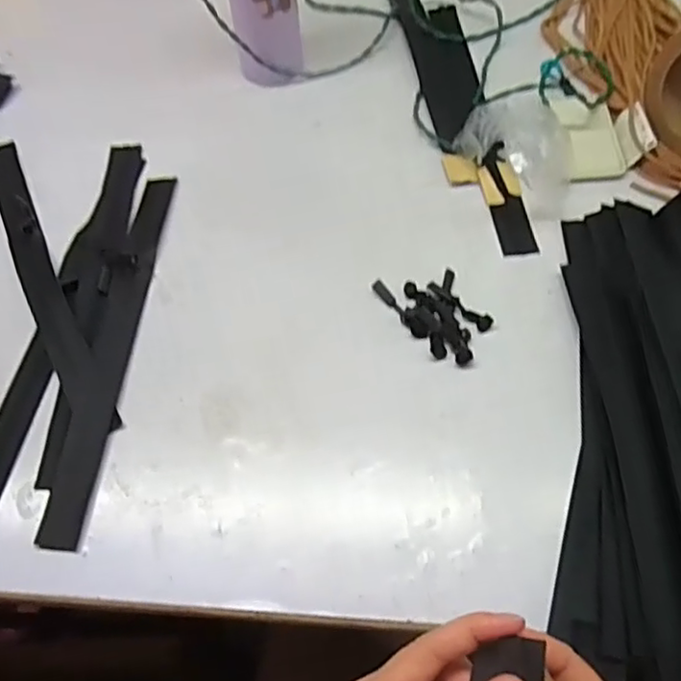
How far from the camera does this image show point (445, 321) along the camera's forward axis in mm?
506

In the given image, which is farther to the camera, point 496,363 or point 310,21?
point 310,21

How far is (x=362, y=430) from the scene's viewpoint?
46.3cm

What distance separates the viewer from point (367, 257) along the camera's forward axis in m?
0.557

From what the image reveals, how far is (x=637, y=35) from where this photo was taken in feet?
2.250

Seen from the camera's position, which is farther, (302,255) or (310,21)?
(310,21)

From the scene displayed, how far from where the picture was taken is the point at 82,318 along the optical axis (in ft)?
1.691

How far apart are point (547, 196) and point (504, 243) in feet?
0.184

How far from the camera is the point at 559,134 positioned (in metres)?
0.583

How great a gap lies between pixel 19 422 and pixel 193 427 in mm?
136

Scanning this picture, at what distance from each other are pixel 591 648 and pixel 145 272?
0.443m

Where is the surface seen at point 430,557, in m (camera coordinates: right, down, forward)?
(0.061, 0.147, 0.406)

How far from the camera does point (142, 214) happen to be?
58.8 cm

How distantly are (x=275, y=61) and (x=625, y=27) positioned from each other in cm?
35.4

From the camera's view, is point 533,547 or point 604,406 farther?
point 604,406

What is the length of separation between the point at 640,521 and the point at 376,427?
188 millimetres

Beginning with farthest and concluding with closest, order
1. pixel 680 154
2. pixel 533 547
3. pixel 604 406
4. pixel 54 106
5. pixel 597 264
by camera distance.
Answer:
pixel 54 106 → pixel 680 154 → pixel 597 264 → pixel 604 406 → pixel 533 547

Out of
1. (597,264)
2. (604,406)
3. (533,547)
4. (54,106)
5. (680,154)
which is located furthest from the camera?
(54,106)

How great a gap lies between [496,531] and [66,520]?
0.299 meters

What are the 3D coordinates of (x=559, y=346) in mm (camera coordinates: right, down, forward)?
(167, 8, 490)

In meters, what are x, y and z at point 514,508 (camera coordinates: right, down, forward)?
(0.120, 0.117, 0.423)

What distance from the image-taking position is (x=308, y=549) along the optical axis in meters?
0.414

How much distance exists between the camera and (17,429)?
1.540ft
